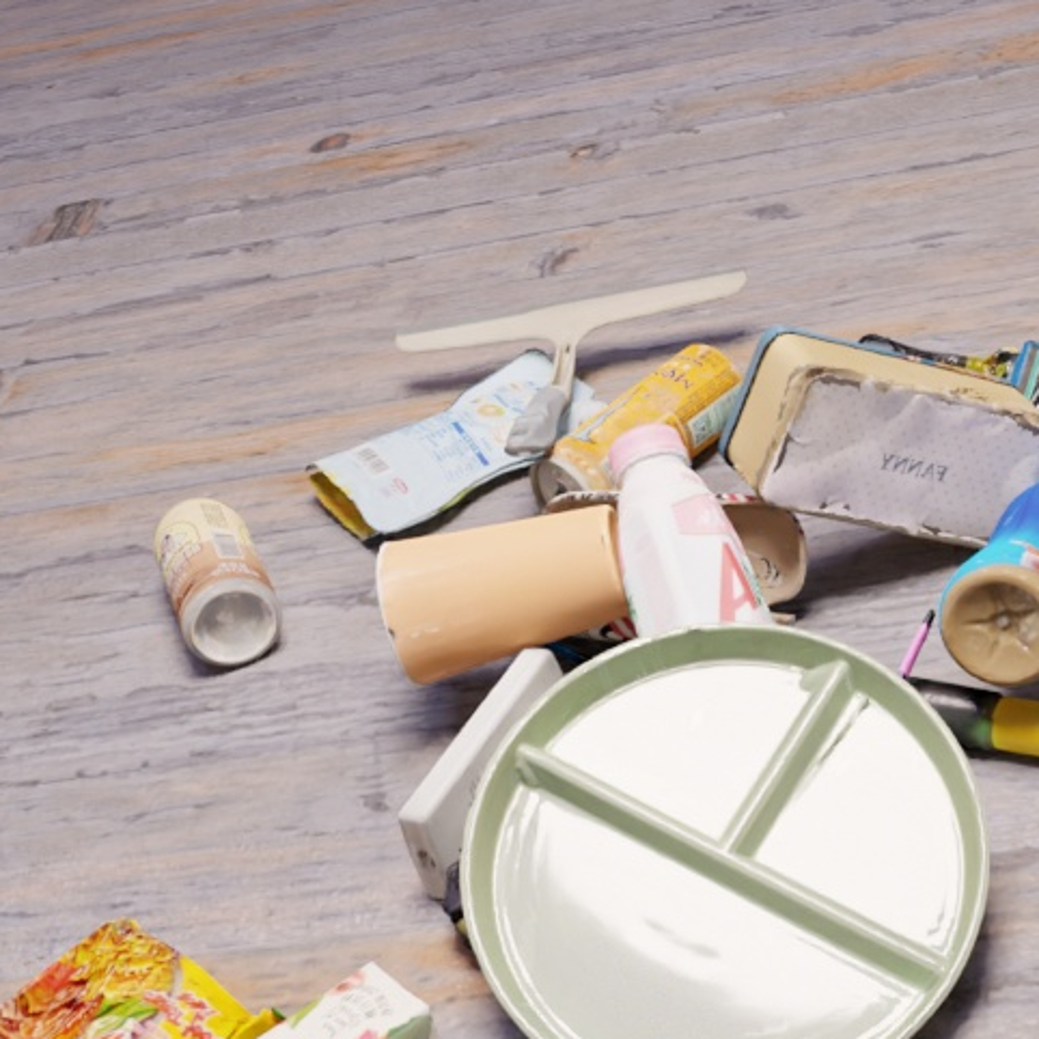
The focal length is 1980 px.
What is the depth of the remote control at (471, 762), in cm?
98.4
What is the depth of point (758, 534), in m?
1.04
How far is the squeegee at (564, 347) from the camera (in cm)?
124.0
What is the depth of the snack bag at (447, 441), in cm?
127.7
